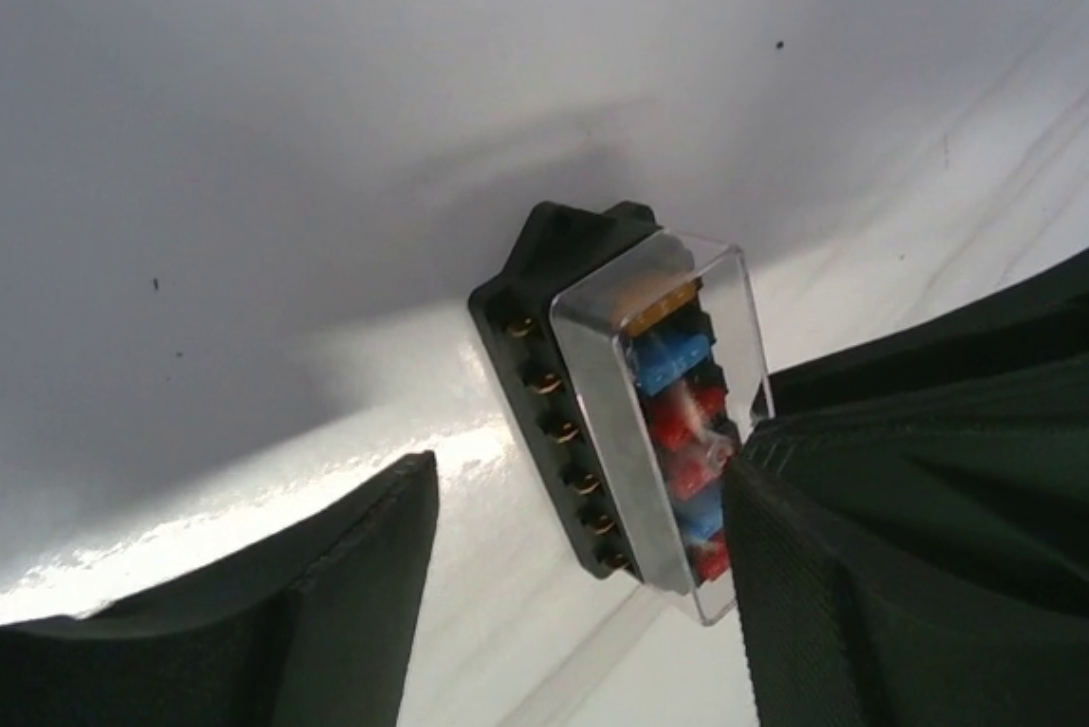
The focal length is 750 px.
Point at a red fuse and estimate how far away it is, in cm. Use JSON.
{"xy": [682, 414], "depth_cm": 16.4}
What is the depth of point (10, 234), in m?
0.117
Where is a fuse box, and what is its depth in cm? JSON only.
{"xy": [619, 329], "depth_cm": 14.7}
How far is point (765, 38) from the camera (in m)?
0.199
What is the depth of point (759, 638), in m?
0.130
